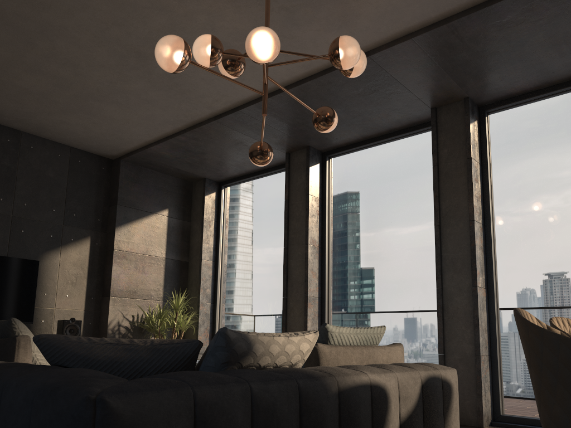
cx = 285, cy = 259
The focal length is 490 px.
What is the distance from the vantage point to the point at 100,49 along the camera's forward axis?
13.4 ft

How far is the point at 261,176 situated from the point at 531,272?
147 inches

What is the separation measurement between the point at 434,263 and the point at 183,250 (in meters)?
3.68

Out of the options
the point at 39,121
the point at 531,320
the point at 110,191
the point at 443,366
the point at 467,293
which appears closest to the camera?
the point at 531,320

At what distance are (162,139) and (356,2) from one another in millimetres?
3142

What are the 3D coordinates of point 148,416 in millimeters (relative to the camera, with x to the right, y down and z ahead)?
(-309, 354, 1110)

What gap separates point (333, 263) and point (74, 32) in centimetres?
346

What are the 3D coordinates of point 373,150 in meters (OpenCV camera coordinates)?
(1.01, -1.24, 5.64)

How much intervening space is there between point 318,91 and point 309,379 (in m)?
3.60

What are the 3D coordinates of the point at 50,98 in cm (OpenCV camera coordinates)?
(-237, -162, 496)

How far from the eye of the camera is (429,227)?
505 centimetres

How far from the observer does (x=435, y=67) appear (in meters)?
4.18

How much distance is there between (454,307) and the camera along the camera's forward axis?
449cm

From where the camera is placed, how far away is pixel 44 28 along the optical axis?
12.6ft

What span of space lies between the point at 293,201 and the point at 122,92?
225 cm

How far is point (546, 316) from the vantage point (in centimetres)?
423

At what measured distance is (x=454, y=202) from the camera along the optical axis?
15.2 feet

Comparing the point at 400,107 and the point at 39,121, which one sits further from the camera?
the point at 39,121

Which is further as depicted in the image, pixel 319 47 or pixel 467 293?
pixel 467 293

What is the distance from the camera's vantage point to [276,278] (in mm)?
6353

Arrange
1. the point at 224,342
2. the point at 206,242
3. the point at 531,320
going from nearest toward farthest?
the point at 224,342, the point at 531,320, the point at 206,242

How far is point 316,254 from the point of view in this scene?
5789 millimetres

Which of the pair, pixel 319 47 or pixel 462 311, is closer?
pixel 319 47
